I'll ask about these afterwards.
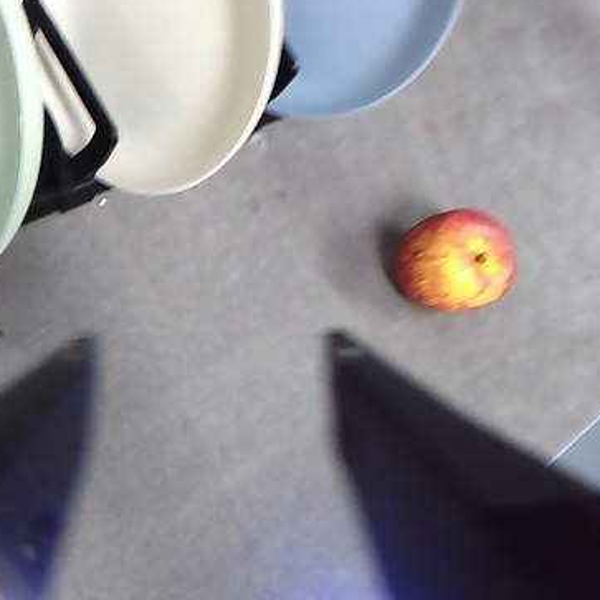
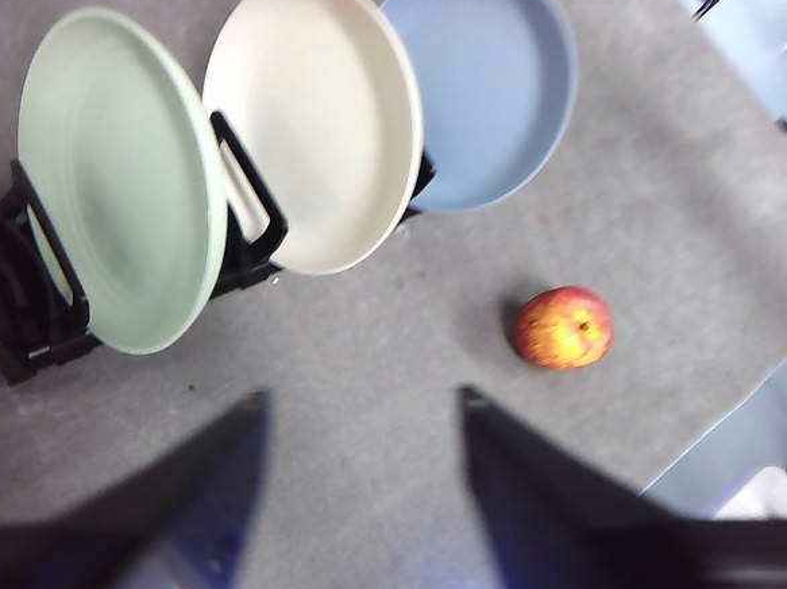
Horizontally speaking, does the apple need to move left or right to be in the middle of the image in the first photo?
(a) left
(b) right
(a) left
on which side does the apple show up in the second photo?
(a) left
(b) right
(b) right
